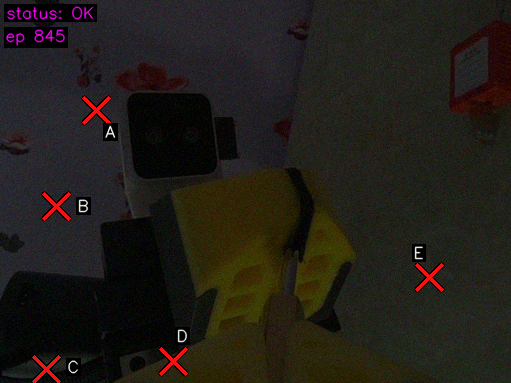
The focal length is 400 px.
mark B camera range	66.7 centimeters
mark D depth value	7.3 centimeters
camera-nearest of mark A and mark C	Mark C
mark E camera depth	28.6 centimeters
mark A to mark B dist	17.1 centimeters
